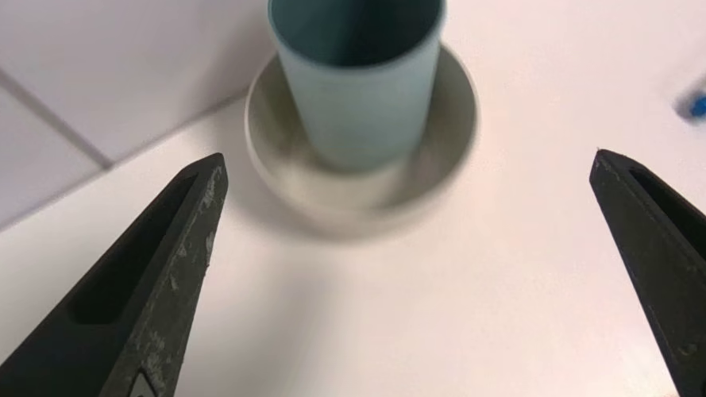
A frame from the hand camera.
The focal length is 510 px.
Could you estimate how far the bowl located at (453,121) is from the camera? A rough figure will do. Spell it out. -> Two hundred eighty-eight millimetres.
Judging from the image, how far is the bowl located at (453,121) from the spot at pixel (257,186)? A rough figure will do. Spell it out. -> One hundred twenty millimetres.
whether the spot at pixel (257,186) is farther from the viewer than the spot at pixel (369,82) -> Yep.
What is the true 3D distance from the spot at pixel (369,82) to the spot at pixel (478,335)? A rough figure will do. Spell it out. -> One hundred forty-two millimetres.
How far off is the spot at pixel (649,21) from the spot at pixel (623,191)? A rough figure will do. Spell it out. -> Two hundred eighty-four millimetres.
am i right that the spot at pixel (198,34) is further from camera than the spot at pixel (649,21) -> Nope.
